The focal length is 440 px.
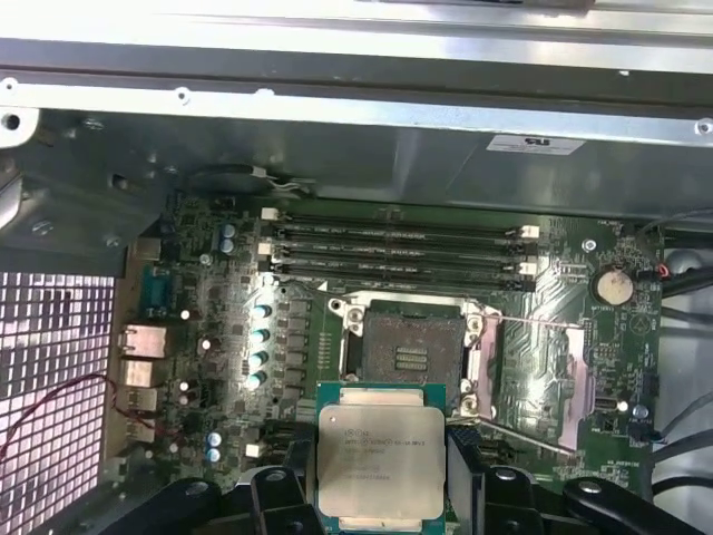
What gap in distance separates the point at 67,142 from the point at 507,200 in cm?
20.4

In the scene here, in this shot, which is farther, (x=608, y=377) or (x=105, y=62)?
(x=608, y=377)

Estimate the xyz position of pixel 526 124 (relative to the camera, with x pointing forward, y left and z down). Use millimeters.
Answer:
(116, -45, -39)

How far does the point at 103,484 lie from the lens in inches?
9.33

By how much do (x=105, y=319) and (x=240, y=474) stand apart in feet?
0.395

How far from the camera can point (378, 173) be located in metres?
0.208

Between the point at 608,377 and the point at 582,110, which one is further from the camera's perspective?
the point at 608,377

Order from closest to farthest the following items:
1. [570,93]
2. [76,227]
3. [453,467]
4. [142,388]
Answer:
[570,93] < [453,467] < [76,227] < [142,388]

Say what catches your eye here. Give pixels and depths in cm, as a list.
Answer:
- open socket (403,347): 26.1 cm
- cpu (381,459): 14.9 cm

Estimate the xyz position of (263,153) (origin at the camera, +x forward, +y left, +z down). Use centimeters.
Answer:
(19.7, 4.1, -5.4)

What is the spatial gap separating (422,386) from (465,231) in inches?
5.15

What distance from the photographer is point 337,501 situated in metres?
0.150

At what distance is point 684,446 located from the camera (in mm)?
217

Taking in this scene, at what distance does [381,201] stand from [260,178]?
7.3cm

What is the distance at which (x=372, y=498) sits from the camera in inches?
5.88

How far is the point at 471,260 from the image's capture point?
0.857 feet

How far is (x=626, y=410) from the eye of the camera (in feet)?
0.837

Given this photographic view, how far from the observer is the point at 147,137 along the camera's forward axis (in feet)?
0.584
